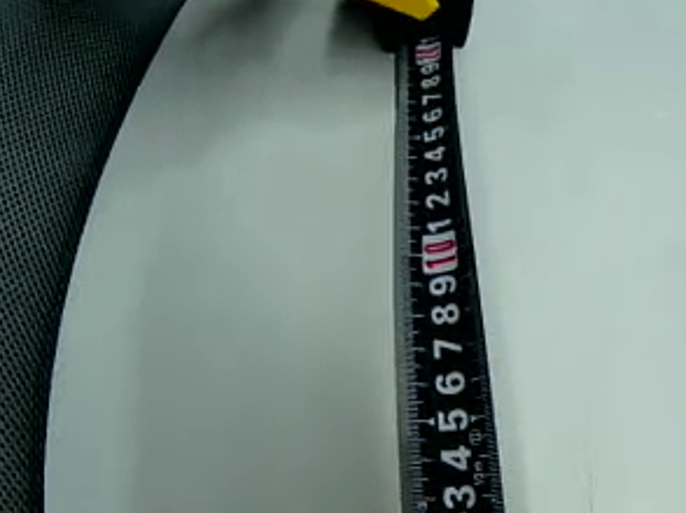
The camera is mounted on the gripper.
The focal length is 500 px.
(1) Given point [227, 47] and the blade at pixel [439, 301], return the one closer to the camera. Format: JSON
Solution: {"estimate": "blade at pixel [439, 301]"}
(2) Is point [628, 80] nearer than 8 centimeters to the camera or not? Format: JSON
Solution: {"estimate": false}
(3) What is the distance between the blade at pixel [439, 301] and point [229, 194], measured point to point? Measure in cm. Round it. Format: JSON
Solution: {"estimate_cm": 10}
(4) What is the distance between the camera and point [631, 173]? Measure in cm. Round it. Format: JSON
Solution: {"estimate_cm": 16}
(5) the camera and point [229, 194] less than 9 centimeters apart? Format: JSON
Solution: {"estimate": false}
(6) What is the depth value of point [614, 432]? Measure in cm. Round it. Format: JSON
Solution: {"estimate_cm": 12}
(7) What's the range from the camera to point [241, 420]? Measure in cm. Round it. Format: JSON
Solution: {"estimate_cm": 15}
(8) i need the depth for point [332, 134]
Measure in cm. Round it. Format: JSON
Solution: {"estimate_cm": 20}
